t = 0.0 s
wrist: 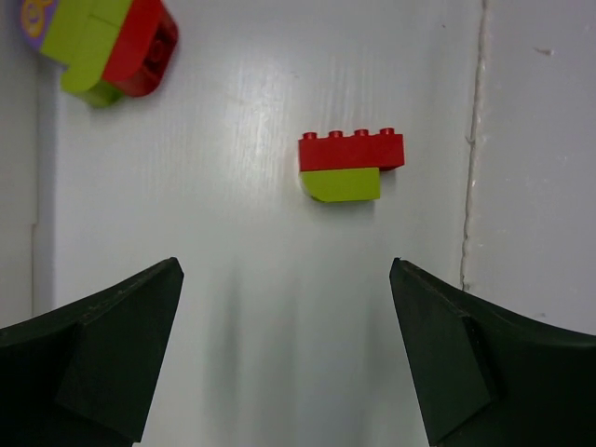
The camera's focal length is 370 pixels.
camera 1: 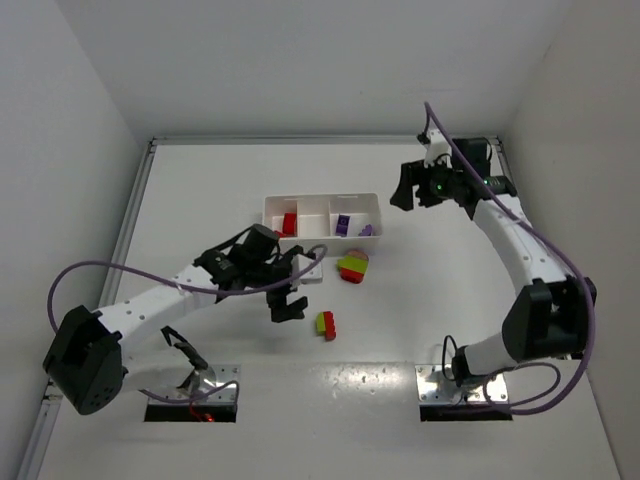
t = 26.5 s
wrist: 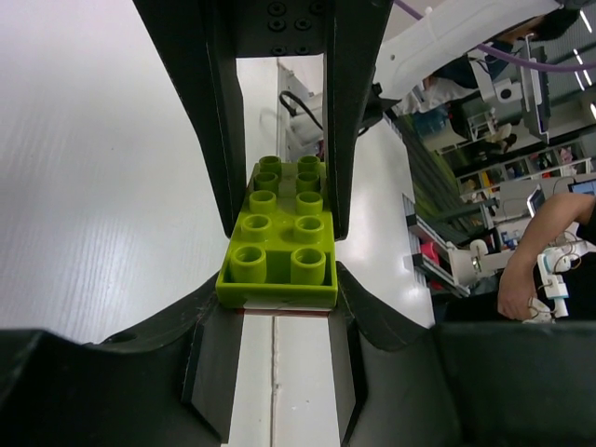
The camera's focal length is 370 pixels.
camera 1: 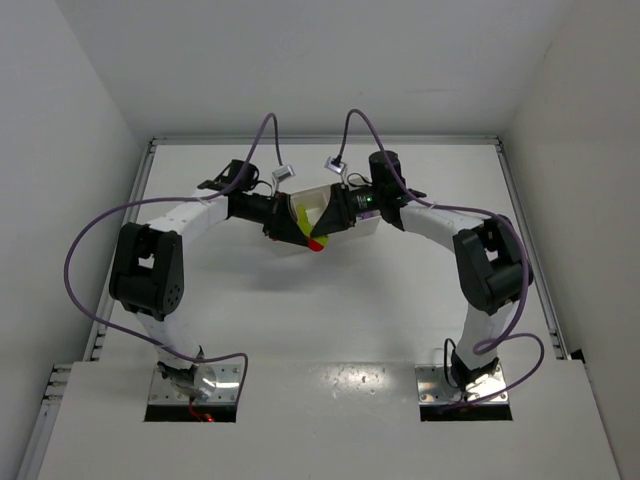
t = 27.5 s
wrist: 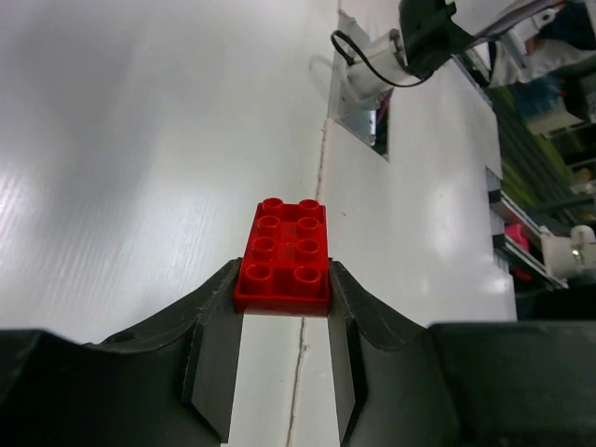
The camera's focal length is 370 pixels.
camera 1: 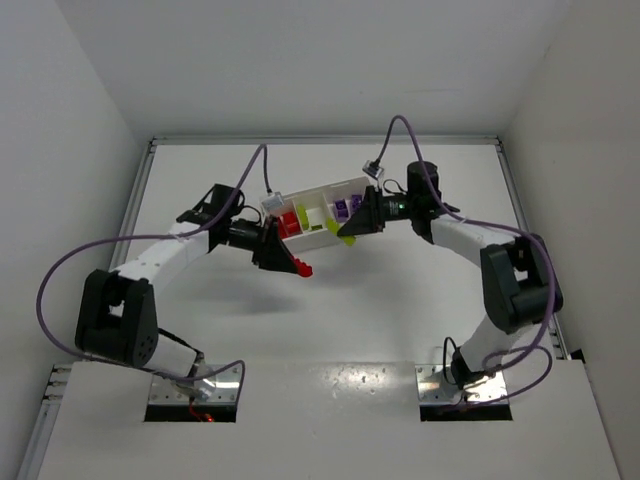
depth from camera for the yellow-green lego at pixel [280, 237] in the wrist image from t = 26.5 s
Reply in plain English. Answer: Judging by eye, the yellow-green lego at pixel [280, 237] in the wrist image from t = 26.5 s is 10.8 cm from the camera.
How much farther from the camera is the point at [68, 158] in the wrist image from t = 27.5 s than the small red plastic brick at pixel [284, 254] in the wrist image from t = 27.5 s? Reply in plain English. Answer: The depth of the point at [68, 158] in the wrist image from t = 27.5 s minus the depth of the small red plastic brick at pixel [284, 254] in the wrist image from t = 27.5 s comes out to 11.7 cm.
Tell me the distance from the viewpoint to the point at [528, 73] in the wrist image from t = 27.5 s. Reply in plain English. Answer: Looking through the camera, the point at [528, 73] in the wrist image from t = 27.5 s is about 155.5 cm away.
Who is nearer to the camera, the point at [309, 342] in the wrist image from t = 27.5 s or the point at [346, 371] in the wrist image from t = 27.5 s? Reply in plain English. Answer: Comparing how far the point at [309, 342] in the wrist image from t = 27.5 s and the point at [346, 371] in the wrist image from t = 27.5 s are from the camera, the nearer is the point at [346, 371] in the wrist image from t = 27.5 s.
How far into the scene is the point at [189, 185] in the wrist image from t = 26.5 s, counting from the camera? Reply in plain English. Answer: From where the picture was taken, the point at [189, 185] in the wrist image from t = 26.5 s is about 37.3 cm away.
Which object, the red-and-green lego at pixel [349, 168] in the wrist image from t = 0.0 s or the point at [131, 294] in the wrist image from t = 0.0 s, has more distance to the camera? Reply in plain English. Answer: When the red-and-green lego at pixel [349, 168] in the wrist image from t = 0.0 s and the point at [131, 294] in the wrist image from t = 0.0 s are compared by camera distance, the farther is the red-and-green lego at pixel [349, 168] in the wrist image from t = 0.0 s.
